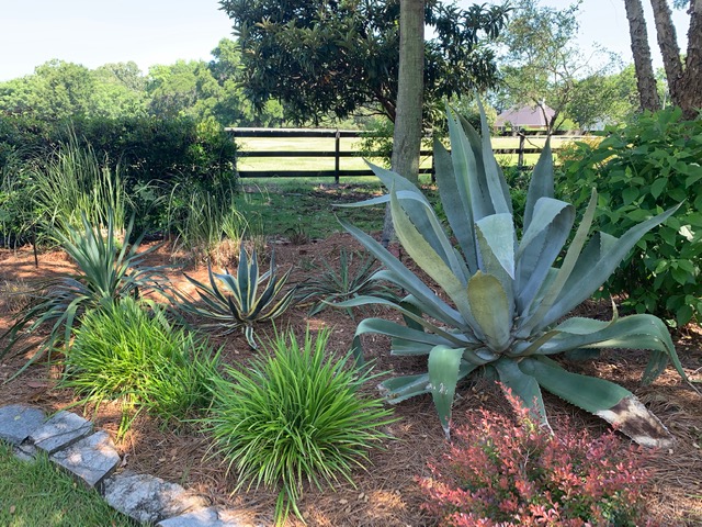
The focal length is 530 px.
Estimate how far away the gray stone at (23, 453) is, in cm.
273.4
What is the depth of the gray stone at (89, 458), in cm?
258.0
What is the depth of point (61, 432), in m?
2.769
